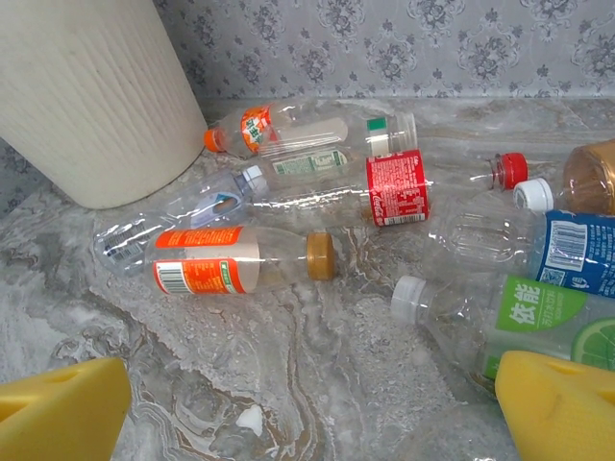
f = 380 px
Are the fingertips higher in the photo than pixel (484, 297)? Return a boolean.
False.
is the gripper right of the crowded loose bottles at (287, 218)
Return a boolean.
True
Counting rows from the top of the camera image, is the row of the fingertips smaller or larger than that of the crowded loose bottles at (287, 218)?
The row number is larger for the fingertips.
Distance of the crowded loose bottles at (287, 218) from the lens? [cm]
Maybe 39.2 cm.
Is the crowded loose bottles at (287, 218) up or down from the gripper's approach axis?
You'd move down.
